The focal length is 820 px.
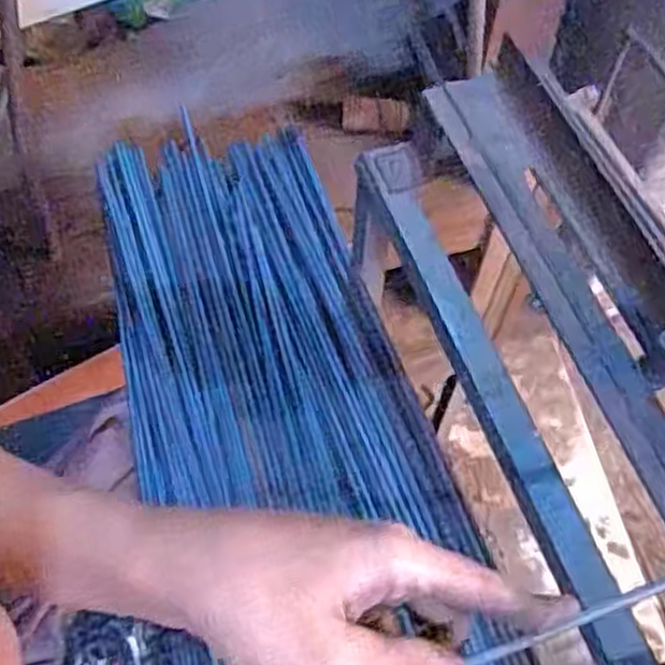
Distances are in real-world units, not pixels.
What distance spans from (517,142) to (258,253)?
0.26 m

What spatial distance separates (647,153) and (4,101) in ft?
2.30

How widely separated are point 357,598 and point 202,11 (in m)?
0.91

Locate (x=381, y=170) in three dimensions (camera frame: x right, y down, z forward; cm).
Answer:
(3.3, -11.3, 54.7)

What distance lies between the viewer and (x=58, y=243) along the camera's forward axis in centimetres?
92.7

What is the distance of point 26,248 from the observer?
910 mm

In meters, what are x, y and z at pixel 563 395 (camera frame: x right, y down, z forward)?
(0.347, 0.086, 1.269)

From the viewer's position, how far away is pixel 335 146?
1047 millimetres

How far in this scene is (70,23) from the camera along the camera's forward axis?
100.6 centimetres

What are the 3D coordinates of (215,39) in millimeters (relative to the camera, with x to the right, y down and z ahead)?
(-154, -388, 1024)

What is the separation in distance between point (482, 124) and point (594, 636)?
27.9 cm

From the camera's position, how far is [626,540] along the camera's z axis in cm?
117.1

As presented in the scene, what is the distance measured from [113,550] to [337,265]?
14.78 inches

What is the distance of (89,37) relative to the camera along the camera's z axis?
3.338 feet

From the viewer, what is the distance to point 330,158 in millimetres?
1056

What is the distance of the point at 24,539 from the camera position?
33.2cm

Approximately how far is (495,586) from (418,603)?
0.03 metres

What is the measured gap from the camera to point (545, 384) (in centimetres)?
127.7
